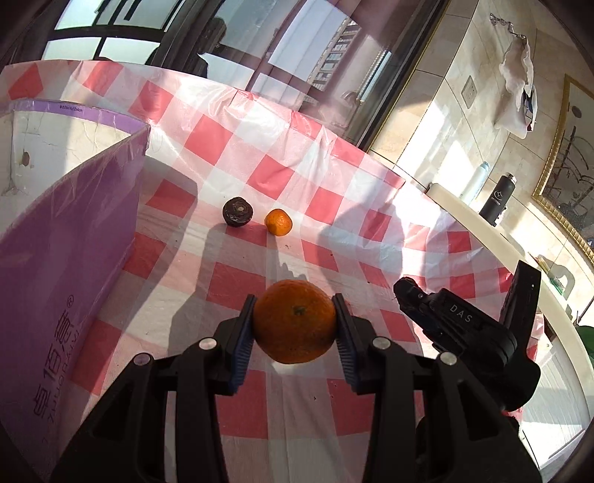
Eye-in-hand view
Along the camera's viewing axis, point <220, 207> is 314 millimetres out.
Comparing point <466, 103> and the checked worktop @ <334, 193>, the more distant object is point <466, 103>.
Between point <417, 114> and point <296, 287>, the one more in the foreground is point <296, 287>.
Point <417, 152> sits 514 millimetres from the camera.
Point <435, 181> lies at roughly 635 millimetres from the camera.
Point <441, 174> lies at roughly 625 millimetres from the camera.
